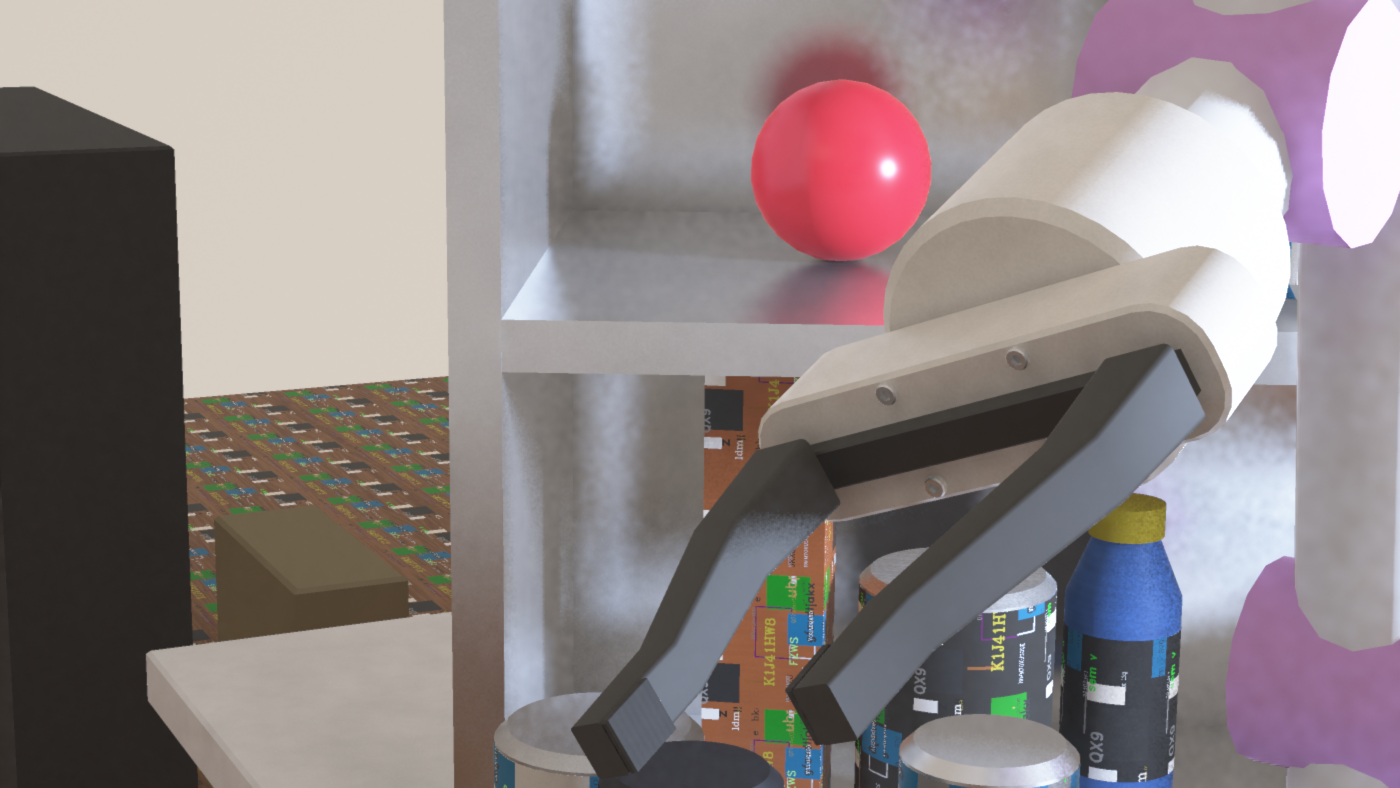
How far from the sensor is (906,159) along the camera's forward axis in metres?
0.870

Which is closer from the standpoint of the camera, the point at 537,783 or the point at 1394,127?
the point at 1394,127

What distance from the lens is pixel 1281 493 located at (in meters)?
1.042

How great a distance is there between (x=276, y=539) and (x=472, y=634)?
153.1cm

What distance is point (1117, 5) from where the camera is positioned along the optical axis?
616 mm

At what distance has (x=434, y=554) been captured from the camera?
13.582ft

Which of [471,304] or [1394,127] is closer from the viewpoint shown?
[1394,127]

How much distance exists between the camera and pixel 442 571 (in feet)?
13.256

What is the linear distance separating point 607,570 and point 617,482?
0.040 meters

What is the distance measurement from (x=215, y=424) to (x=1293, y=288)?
174.57 inches

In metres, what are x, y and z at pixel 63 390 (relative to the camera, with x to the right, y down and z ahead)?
(-0.744, -0.004, 2.828)

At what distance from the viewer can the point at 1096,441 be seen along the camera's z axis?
44.0 cm

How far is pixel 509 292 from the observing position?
799 millimetres

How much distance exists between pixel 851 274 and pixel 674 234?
11.4cm

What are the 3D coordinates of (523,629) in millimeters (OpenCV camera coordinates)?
(-63, 84, 860)

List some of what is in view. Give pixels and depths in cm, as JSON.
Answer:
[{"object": "ball", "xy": [841, 170], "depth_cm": 86.2}]

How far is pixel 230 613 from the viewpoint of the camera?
2.351 m

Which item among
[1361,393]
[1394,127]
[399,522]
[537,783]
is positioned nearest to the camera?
[1394,127]
